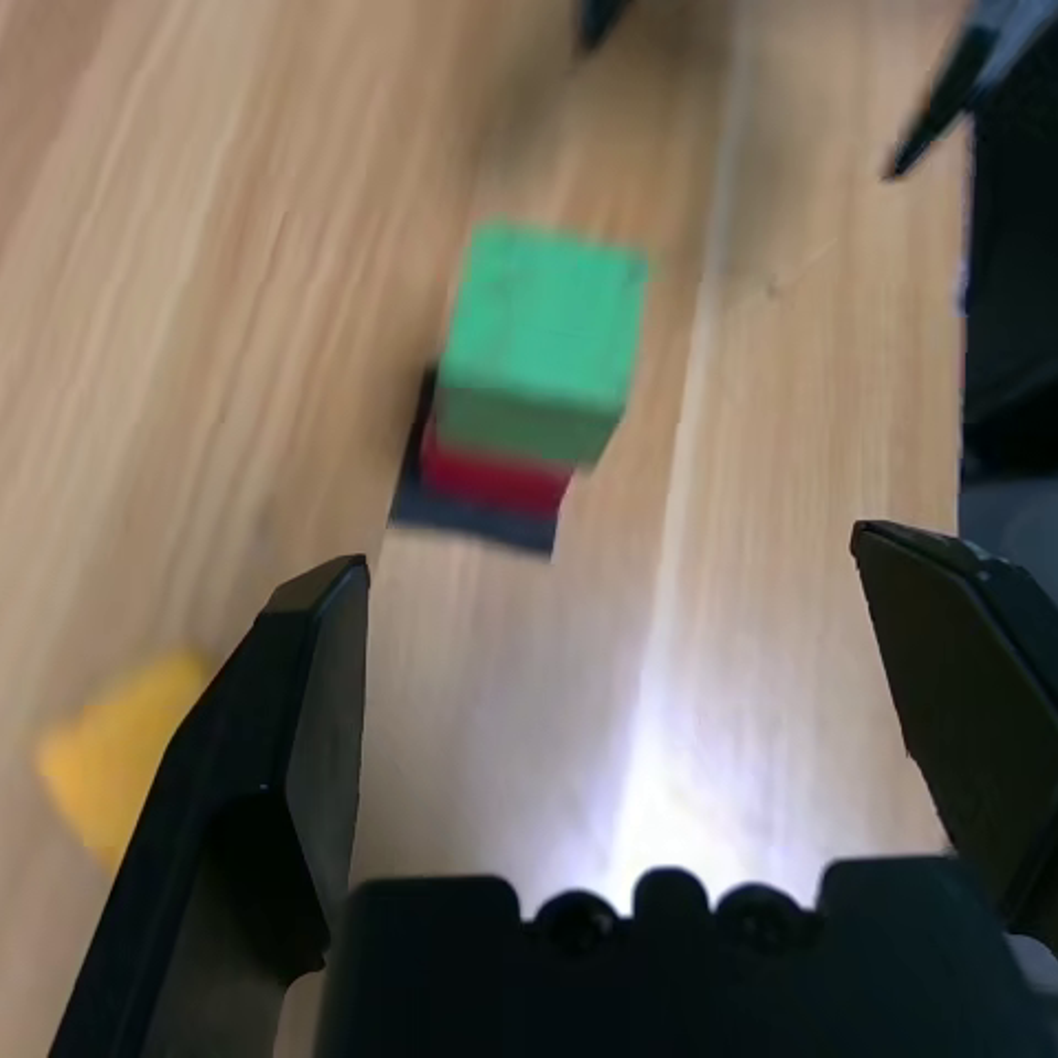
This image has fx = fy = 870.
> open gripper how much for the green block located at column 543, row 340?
4.0 cm
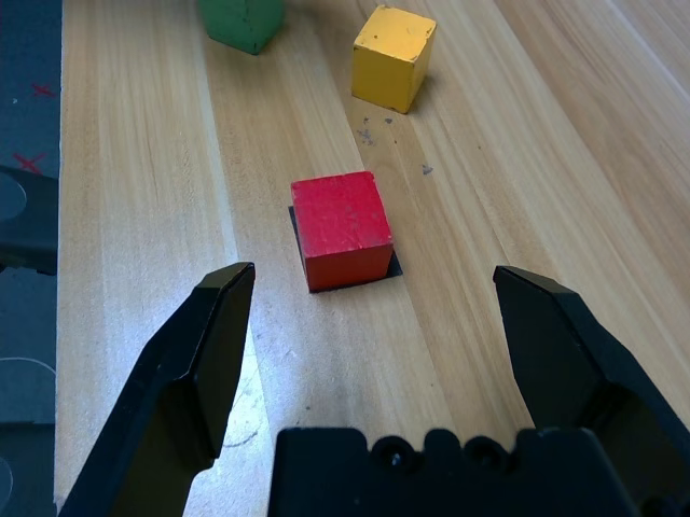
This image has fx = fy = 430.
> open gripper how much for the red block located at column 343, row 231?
3.9 cm
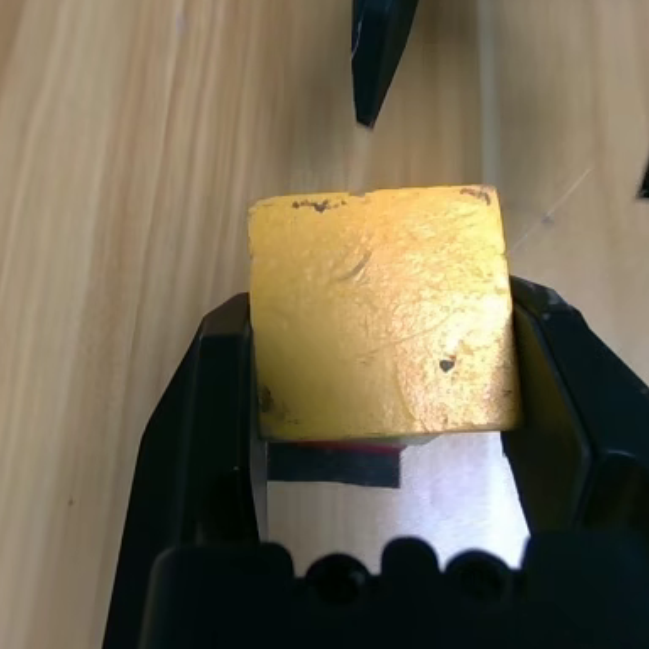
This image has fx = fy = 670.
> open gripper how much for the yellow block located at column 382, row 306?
4.3 cm
